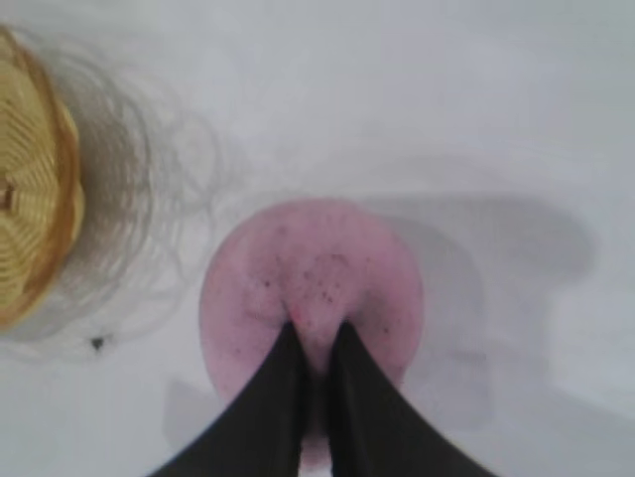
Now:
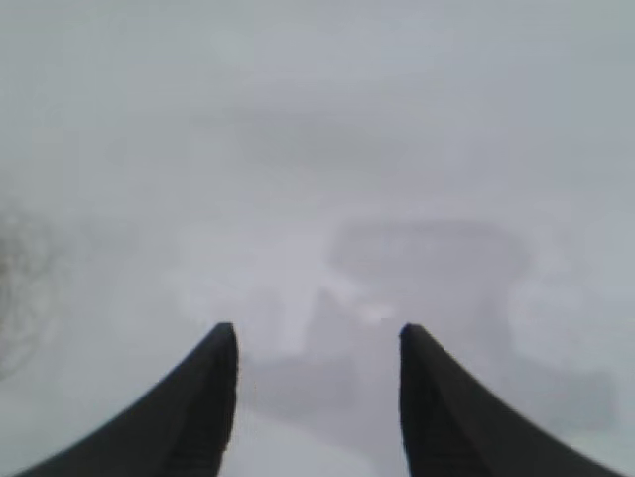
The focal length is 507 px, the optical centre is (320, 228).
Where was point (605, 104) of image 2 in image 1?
out of view
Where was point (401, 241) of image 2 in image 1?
out of view
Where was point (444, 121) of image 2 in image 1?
out of view
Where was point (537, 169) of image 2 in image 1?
out of view
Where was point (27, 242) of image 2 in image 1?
[166, 158]
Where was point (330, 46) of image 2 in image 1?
out of view
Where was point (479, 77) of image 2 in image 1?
out of view
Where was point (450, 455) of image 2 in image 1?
on the gripper
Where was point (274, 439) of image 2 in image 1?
out of view
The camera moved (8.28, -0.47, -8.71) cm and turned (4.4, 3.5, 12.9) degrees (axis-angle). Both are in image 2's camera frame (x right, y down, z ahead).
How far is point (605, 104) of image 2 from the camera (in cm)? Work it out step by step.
Same point in image 1: out of view, so can't triangulate
Depth by eye ≈ 21.3 cm
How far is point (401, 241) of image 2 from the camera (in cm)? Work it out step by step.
Same point in image 1: out of view, so can't triangulate
Depth by eye ≈ 22.3 cm
